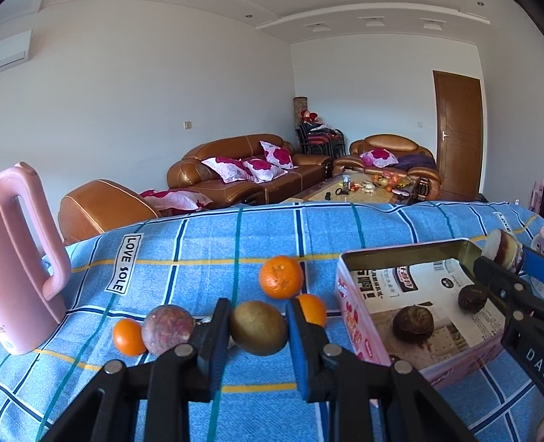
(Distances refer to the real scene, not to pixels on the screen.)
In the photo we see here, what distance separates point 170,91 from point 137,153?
818 millimetres

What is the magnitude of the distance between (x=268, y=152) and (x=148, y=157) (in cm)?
149.5

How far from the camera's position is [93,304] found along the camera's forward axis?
0.219m

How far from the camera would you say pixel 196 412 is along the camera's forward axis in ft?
0.404

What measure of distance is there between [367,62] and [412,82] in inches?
33.73

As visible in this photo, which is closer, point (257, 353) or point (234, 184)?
point (257, 353)

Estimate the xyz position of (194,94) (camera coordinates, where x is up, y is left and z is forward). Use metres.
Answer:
(1.541, 0.891, 2.433)

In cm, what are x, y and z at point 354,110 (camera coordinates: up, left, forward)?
(200.8, -148.0, 373.6)

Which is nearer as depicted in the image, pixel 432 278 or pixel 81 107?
pixel 432 278

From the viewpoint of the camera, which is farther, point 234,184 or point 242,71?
point 242,71

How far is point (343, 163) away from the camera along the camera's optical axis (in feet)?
10.684

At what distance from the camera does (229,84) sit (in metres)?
2.838

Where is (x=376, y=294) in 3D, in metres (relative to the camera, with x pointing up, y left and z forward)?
(-0.076, -0.114, 0.229)

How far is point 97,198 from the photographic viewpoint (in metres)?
0.871

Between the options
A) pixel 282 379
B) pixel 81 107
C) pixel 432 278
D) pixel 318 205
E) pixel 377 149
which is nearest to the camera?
pixel 282 379

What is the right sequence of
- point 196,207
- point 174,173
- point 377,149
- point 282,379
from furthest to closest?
point 377,149 > point 174,173 > point 196,207 > point 282,379

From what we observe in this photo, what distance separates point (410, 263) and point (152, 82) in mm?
2704

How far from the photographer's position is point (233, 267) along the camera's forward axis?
10.79 inches

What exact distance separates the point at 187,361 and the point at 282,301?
0.179 meters

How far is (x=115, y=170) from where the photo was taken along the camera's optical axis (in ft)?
6.054

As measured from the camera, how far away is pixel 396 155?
3173 millimetres

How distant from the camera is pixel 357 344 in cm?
16.5

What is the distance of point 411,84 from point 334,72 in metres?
1.419
